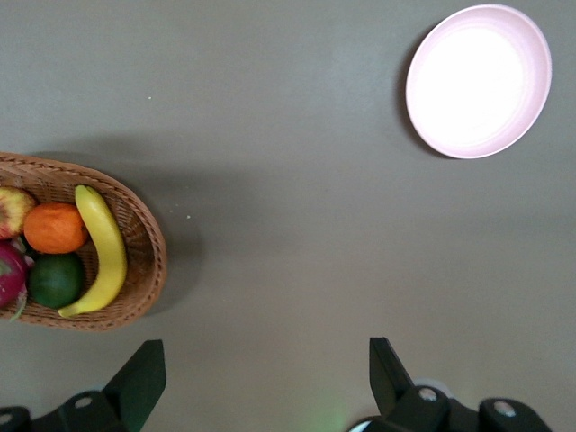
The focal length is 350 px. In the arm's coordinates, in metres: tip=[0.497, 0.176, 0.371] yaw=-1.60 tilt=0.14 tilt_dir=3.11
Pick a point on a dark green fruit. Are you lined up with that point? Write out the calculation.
Dark green fruit: at (56, 280)
Going straight down, the gripper lands at: (280, 194)
Offset right in the image ≈ -0.310 m
Offset up in the image ≈ -0.102 m
Image right, in the arm's axes = (cos(yaw), sin(yaw)) = (cos(-1.60), sin(-1.60)) = (-0.029, -1.000)
Image up, in the arm's axes = (-sin(yaw), cos(yaw)) = (1.000, -0.029)
Move = offset right * image right + offset up * image up = -0.310 * (-0.029, -1.000) + (-0.102) * (1.000, -0.029) = (-0.093, 0.313) m
Goal = tip + move = (0.497, 0.176) + (-0.093, 0.313) = (0.404, 0.489) m
Length of the move = sqrt((-0.093)^2 + 0.313^2) = 0.327 m
Lined up (within 0.02 m)? 0.327 >= 0.02, so no
